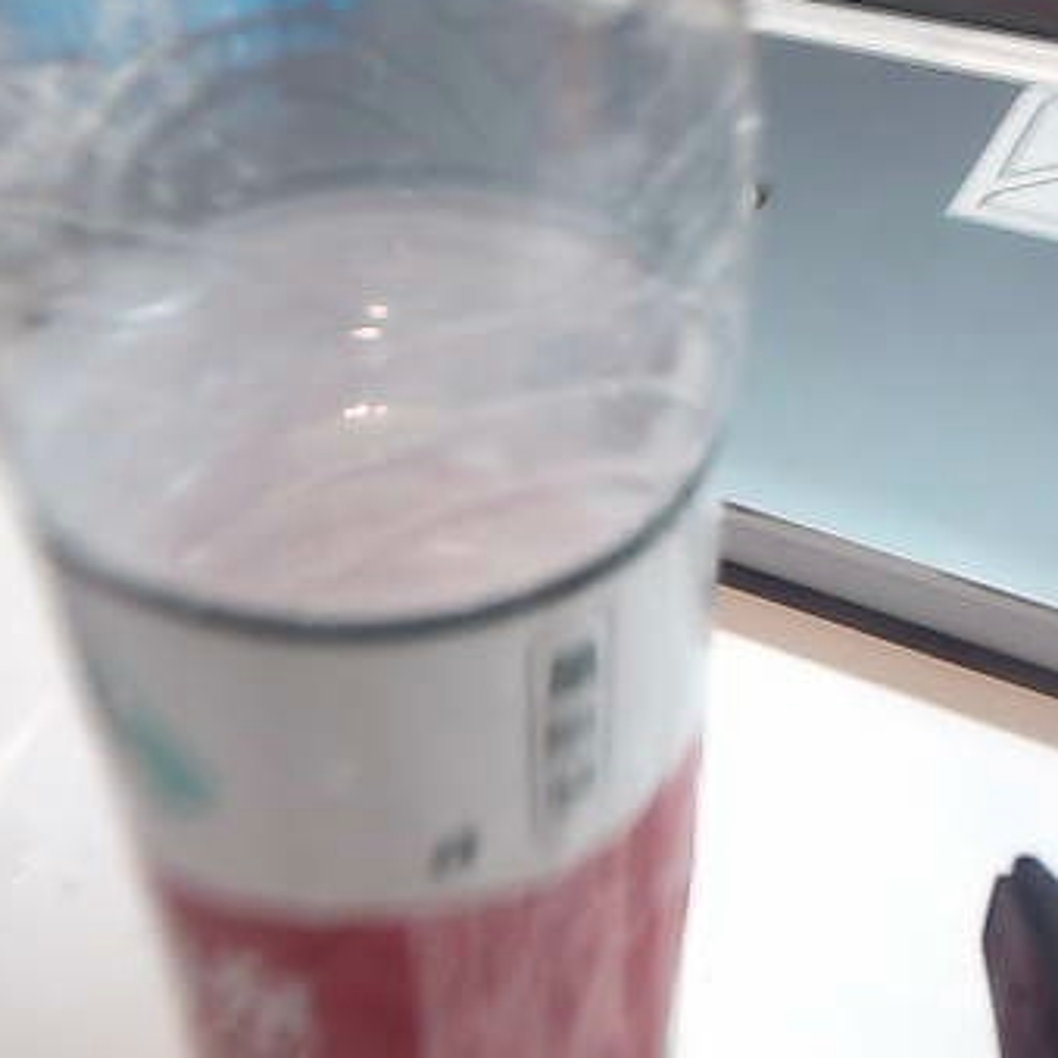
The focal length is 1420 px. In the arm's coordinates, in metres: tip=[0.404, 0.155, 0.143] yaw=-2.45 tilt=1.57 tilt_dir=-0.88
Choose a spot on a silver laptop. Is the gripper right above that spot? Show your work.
Silver laptop: pixel (1040, 429)
Going straight down, the gripper lands: below the image
Gap right in the image ≈ 0.098 m
Gap up in the image ≈ 0.181 m
Image right, in the arm's axes = (cos(yaw), sin(yaw)) = (cos(-2.45), sin(-2.45)) = (-0.770, -0.638)
Image up, in the arm's axes = (-sin(yaw), cos(yaw)) = (0.638, -0.770)
Move = gap right × image right + gap up × image up = 0.098 × (-0.770, -0.638) + 0.181 × (0.638, -0.770) = (0.040, -0.202) m
Target = tip + move = (0.404, 0.155) + (0.040, -0.202) = (0.444, -0.047) m
Distance to move = √(0.040² + (-0.202)²) = 0.206 m
Lined up (within 0.02 m)? 0.206 ≥ 0.02, so no
